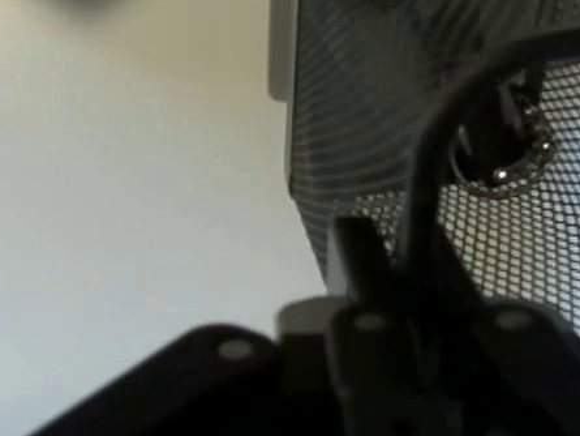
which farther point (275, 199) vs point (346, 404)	point (275, 199)
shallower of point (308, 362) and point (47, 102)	point (308, 362)
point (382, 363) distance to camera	120 mm
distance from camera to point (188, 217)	296 mm
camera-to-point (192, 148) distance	284 mm
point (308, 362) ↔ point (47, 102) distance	162 mm
